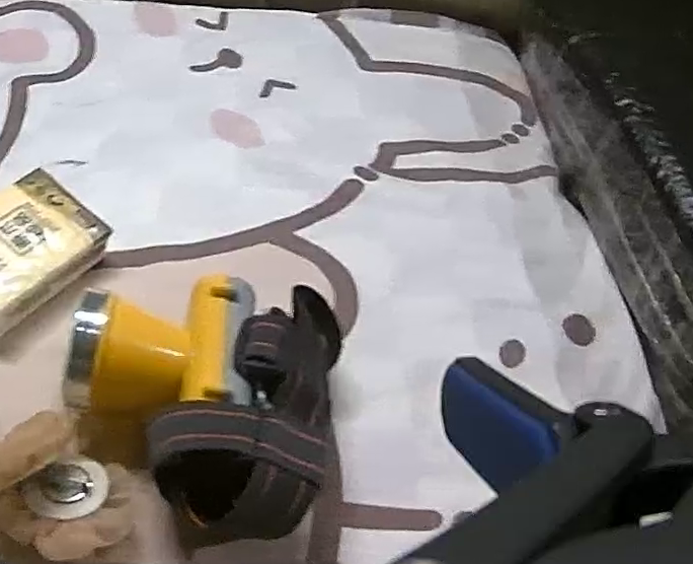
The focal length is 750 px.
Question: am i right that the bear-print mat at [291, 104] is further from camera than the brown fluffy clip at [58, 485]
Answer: Yes

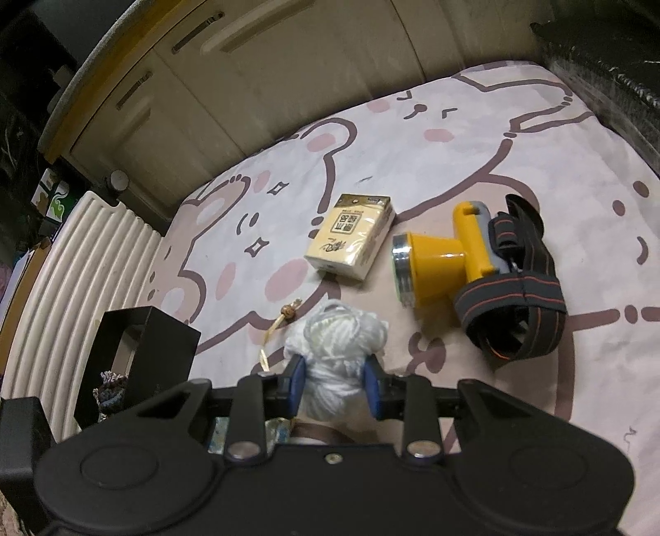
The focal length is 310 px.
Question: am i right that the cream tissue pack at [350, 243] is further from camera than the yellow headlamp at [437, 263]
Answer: Yes

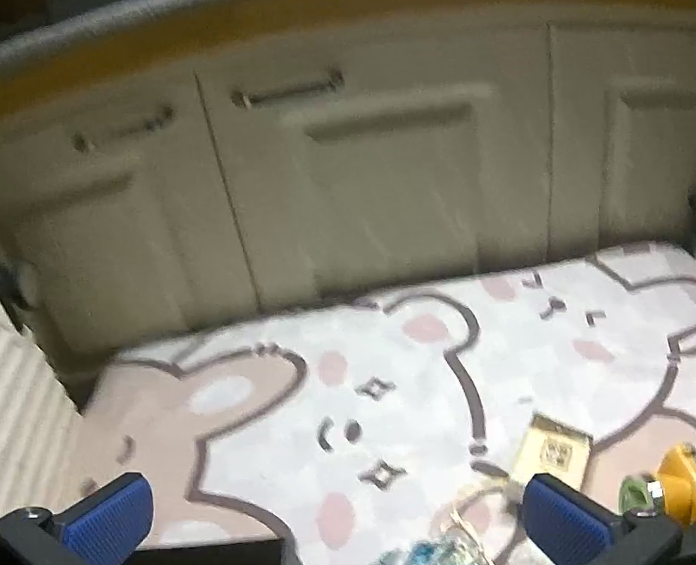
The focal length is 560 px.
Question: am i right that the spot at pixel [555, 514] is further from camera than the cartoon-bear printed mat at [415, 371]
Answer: No

